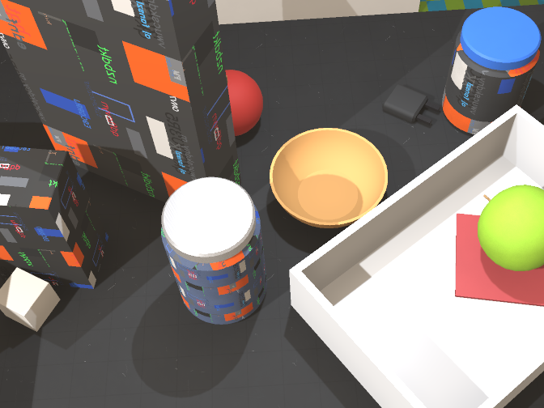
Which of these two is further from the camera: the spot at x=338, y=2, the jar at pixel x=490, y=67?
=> The spot at x=338, y=2 is deeper.
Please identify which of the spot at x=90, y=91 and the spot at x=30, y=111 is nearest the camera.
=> The spot at x=90, y=91 is in front.
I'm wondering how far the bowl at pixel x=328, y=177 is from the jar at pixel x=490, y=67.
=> Roughly 20.2 centimeters.
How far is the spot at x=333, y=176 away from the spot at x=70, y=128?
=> About 28.3 centimeters.
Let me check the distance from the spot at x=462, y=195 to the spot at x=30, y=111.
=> Just about 51.0 centimeters.
